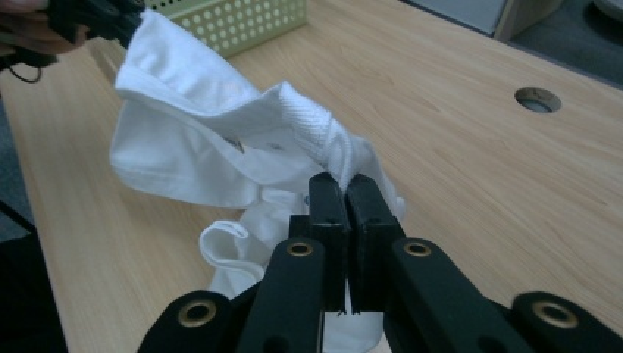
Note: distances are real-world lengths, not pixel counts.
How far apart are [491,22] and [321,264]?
175.2cm

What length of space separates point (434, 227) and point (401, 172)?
0.211ft

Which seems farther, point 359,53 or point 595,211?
point 359,53

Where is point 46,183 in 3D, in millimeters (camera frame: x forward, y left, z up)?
(335, 279, -7)

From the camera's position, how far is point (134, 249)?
0.281 metres

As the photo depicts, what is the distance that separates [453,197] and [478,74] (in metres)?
0.210

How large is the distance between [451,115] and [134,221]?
0.353 meters

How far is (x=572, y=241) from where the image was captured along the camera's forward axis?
0.864 ft

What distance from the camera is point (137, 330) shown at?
9.38 inches

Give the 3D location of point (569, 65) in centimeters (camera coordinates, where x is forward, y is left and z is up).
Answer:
(138.7, -113.2, 48.4)

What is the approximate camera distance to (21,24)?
224mm

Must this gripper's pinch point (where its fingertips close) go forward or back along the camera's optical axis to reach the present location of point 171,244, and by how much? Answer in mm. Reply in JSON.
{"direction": "forward", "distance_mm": 169}

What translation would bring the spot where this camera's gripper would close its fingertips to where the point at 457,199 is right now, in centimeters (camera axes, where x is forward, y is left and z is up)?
(18.3, -12.7, -1.5)

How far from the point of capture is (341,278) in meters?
0.078

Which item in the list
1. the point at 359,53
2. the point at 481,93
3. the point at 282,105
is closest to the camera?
the point at 282,105

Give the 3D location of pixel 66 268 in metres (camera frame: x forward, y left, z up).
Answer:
(0.272, 0.210, -0.079)

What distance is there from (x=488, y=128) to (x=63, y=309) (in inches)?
17.06

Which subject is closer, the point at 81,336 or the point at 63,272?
the point at 81,336

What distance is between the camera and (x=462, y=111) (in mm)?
371

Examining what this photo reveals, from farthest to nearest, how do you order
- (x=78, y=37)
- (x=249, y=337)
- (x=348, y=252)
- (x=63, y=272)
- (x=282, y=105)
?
(x=63, y=272), (x=78, y=37), (x=282, y=105), (x=348, y=252), (x=249, y=337)

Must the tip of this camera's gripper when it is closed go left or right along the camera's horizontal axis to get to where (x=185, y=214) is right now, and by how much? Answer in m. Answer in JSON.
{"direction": "left", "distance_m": 0.127}

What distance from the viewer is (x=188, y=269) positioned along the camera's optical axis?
0.871ft

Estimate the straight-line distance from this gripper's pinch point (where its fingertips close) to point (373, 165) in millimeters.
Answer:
19

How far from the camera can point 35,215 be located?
309 mm

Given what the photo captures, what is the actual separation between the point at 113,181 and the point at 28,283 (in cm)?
14.1

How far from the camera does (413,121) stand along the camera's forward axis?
363 millimetres
